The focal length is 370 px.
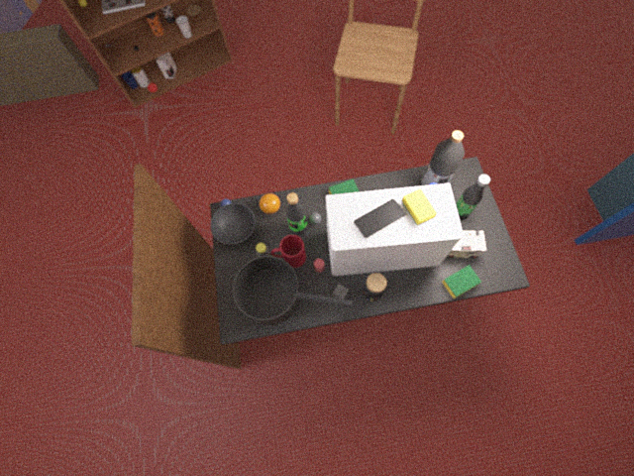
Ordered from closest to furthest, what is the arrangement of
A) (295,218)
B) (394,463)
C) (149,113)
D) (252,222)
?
1. (295,218)
2. (252,222)
3. (394,463)
4. (149,113)

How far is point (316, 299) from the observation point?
109.4cm

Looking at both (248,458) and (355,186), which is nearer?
(355,186)

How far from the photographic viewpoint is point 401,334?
6.459ft

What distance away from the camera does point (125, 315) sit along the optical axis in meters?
2.065

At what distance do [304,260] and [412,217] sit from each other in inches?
15.85

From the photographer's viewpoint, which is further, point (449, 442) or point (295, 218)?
point (449, 442)

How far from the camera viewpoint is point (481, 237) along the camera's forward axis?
1.204 metres

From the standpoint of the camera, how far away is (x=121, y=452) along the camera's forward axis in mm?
1808

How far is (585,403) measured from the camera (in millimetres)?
1812

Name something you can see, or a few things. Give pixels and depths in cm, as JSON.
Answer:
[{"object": "phone", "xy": [379, 218], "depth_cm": 104.3}, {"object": "bottle", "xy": [471, 197], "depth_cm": 117.2}, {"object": "jar", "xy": [374, 287], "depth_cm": 109.7}, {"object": "bowl", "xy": [233, 223], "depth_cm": 133.3}]

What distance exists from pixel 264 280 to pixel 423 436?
119.6cm

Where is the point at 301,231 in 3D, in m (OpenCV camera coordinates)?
(-0.053, -0.022, 1.278)

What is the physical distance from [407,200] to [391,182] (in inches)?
13.96

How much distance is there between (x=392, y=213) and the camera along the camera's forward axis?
41.22 inches

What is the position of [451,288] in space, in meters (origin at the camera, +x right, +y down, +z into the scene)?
(0.432, 0.161, 1.188)

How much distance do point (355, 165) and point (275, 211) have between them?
118.8 centimetres

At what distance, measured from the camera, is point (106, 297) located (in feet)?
6.924
